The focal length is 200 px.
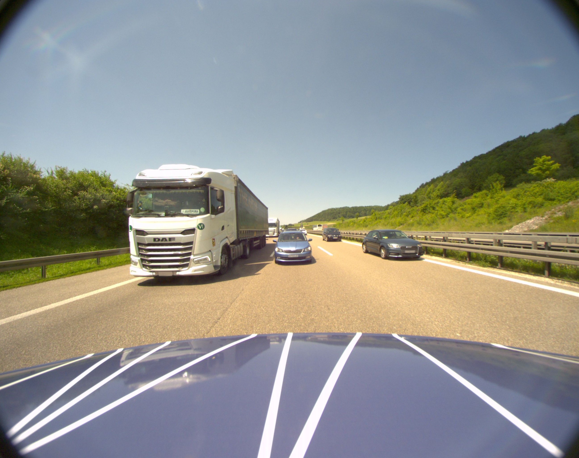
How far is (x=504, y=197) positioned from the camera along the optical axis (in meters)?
37.2

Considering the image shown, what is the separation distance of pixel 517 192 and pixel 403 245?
43702 millimetres

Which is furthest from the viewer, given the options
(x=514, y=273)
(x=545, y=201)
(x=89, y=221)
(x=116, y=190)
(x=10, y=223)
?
(x=545, y=201)

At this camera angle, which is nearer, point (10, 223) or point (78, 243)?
point (10, 223)

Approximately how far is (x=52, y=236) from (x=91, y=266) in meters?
5.27

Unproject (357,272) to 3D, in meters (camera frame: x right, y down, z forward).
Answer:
(2.47, 1.53, 7.50)

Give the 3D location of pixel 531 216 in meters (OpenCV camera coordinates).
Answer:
(33.45, -2.02, 28.27)

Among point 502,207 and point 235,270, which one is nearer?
point 235,270

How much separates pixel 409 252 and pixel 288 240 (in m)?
6.09

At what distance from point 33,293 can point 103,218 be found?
9.65 metres

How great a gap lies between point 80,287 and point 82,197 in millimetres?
9738

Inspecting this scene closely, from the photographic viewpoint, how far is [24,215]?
32.5 feet

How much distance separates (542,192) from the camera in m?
29.5

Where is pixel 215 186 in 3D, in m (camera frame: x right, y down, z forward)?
(-2.45, -1.46, 6.58)

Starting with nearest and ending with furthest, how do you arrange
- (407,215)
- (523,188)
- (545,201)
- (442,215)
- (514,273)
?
(514,273)
(545,201)
(523,188)
(442,215)
(407,215)

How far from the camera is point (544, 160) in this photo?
33.5m

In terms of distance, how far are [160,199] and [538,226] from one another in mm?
37961

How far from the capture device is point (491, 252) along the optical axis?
717 cm

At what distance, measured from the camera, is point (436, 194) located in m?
54.9

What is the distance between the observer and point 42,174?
11.5 m

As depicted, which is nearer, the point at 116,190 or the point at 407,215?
the point at 116,190

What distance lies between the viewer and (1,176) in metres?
9.19

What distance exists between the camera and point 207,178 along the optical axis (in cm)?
628
